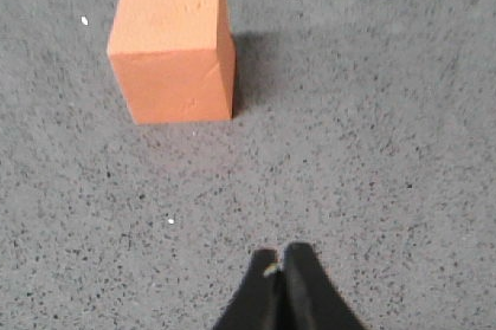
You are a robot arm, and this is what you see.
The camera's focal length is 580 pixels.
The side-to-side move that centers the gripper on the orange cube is 6.3 centimetres left.
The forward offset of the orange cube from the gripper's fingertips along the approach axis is 21.3 centimetres.
